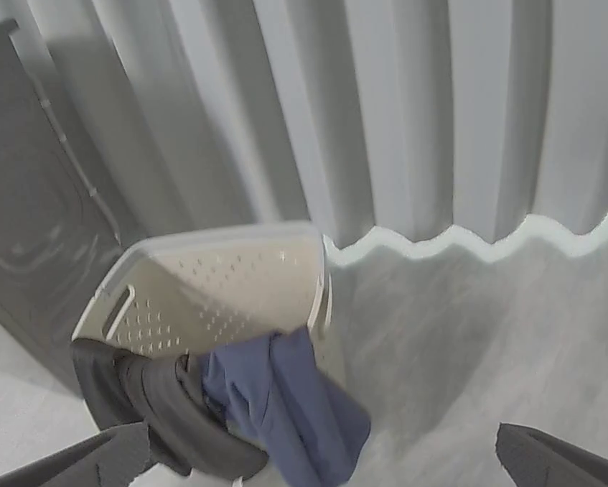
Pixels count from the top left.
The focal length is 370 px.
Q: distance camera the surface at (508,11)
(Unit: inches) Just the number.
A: 22
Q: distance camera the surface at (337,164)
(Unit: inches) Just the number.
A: 34
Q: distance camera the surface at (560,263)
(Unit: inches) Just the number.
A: 33
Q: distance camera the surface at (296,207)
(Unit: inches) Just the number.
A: 40
